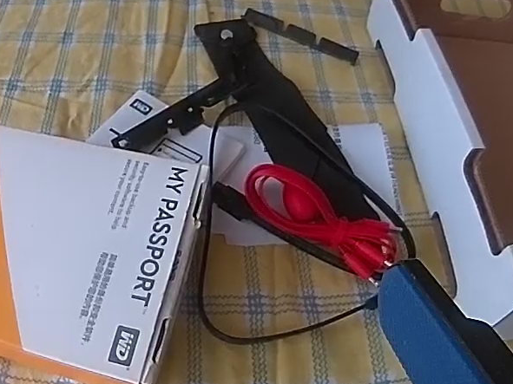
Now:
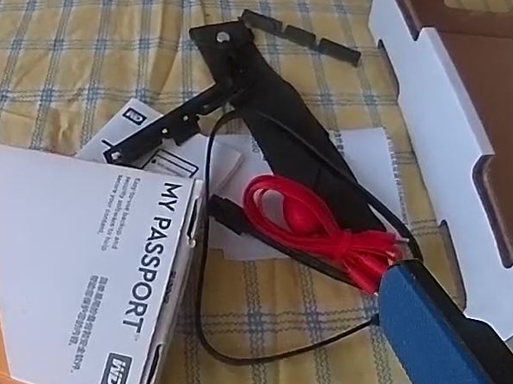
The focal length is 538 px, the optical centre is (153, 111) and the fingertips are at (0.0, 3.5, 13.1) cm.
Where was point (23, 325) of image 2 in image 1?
[35, 299]
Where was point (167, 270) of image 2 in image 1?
[173, 249]
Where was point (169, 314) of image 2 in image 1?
[175, 291]
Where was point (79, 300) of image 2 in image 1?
[90, 275]
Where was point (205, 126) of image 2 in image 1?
[208, 117]
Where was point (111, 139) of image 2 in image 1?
[118, 128]
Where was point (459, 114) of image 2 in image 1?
[452, 112]
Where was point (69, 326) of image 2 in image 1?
[79, 300]
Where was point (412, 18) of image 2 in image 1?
[409, 20]
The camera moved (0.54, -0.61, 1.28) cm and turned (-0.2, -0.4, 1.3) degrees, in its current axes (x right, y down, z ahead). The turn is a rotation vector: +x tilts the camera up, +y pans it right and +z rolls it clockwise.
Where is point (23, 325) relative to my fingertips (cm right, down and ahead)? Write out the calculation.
Match in image 1: (35, 299)
Lens distortion: too large to triangulate
Estimated depth ≈ 18.5 cm
Right of the camera ≈ -4.8 cm
Down from the camera ≈ 8.0 cm
Offset = (right, down, depth) - fingertips = (-4.8, 8.0, 18.5) - (0.0, 3.5, 13.1) = (-4.8, 4.5, 5.4) cm
Would closing now pinch that exact spot? no
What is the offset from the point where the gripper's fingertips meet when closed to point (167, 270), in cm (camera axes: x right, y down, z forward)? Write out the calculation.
Match in image 1: (173, 249)
Lens distortion: too large to triangulate
Estimated depth ≈ 19.5 cm
Right of the camera ≈ 0.5 cm
Down from the camera ≈ 6.0 cm
Offset = (right, down, depth) - fingertips = (0.5, 6.0, 19.5) - (0.0, 3.5, 13.1) = (0.5, 2.5, 6.4) cm
Would closing now pinch that exact spot? no
